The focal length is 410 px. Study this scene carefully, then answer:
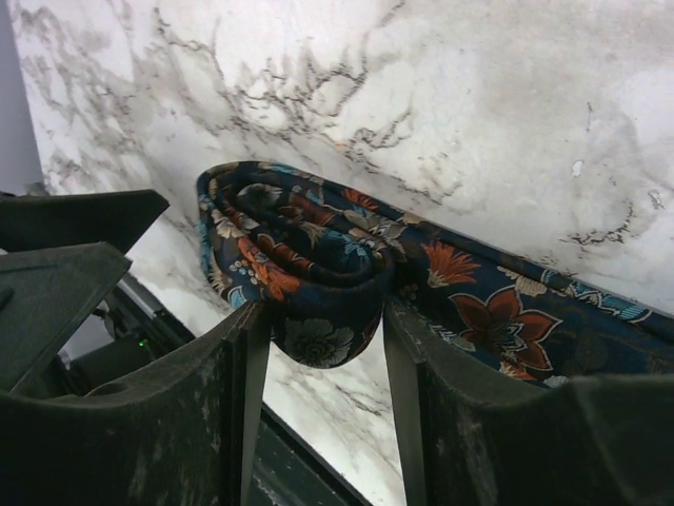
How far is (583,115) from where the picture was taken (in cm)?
11.6

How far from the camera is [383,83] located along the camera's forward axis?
0.15m

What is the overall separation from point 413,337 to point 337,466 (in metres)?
0.19

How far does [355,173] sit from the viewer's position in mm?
174

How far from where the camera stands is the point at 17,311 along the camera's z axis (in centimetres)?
13.5

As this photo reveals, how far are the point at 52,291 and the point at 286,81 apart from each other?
4.87 inches

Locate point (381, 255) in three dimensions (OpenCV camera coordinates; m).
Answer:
(0.015, 0.000, 0.154)

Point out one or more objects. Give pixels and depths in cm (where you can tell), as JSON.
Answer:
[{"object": "tie", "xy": [304, 264]}, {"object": "unrolled length", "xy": [507, 305], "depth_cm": 13.5}]

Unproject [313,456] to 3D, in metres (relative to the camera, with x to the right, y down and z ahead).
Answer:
(-0.018, 0.134, 0.275)

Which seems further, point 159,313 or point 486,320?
point 159,313

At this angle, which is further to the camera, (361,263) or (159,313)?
(159,313)

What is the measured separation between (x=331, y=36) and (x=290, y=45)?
23mm

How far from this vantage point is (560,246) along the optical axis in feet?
0.43

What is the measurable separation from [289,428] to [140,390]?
0.764ft

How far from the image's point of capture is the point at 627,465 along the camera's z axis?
29 millimetres

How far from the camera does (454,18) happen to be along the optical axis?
130 mm

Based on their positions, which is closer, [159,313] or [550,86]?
[550,86]

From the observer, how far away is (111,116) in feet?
0.99
